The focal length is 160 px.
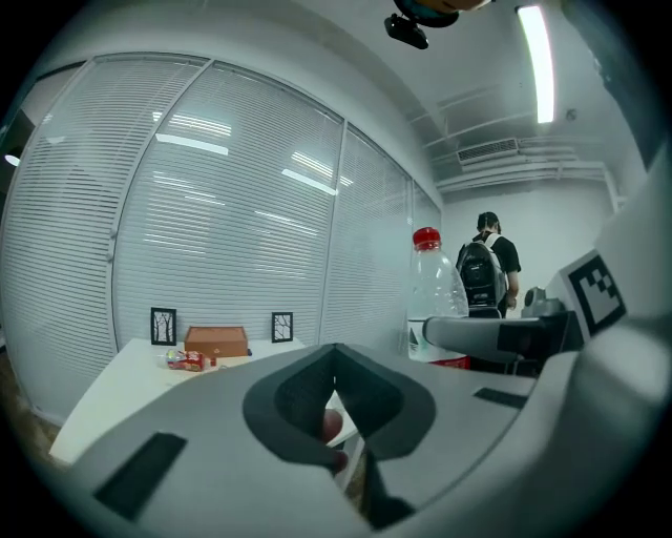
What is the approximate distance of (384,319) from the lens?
135.4 centimetres

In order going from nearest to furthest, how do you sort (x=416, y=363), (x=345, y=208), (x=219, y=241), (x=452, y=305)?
(x=416, y=363)
(x=452, y=305)
(x=219, y=241)
(x=345, y=208)

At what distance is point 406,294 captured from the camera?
1590mm

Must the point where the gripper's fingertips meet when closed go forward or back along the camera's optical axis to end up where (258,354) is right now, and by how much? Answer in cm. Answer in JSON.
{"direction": "forward", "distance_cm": 46.3}

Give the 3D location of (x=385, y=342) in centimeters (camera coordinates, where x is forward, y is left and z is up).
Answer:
(138.4, -46.7, -71.3)

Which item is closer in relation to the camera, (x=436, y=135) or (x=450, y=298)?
(x=450, y=298)

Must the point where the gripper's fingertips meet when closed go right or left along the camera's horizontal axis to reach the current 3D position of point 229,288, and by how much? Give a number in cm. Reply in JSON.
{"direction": "left", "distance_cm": 48.9}

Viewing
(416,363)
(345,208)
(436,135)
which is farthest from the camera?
(436,135)

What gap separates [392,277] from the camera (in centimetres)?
140.6

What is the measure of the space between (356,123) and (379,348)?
2005mm

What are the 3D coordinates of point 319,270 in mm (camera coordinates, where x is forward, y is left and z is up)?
(929, 98, -23)

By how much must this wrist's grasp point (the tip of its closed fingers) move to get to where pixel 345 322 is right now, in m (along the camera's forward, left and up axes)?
(0.953, -0.058, -0.330)

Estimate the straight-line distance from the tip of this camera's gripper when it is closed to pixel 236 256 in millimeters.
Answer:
719

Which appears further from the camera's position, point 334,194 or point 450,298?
point 334,194

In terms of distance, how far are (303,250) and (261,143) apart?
0.644 m

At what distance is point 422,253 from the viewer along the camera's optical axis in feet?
0.555

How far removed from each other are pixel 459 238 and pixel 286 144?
2.746 m

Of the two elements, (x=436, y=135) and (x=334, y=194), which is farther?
(x=436, y=135)

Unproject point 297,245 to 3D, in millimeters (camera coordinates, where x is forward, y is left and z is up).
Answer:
(840, 209, 116)

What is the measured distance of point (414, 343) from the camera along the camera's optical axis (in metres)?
0.146

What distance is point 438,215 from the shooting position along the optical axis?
7.559 feet

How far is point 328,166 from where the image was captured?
0.950 m

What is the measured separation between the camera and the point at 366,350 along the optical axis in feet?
0.318

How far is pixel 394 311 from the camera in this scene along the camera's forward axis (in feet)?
4.750

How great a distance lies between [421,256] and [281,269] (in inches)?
28.53

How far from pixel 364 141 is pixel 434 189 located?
64.49 inches

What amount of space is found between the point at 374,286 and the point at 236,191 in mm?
1109
